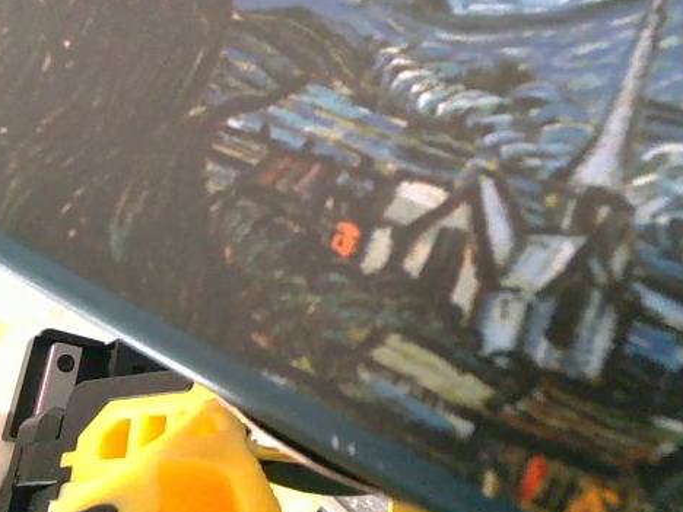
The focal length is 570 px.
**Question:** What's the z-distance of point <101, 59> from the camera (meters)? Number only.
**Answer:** 0.083

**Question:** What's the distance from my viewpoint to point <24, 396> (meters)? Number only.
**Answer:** 0.190

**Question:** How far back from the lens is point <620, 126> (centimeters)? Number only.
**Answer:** 6.1

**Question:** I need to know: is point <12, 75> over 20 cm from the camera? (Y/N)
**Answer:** N

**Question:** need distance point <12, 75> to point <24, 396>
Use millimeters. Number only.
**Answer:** 138

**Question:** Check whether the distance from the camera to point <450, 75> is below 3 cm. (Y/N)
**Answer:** N

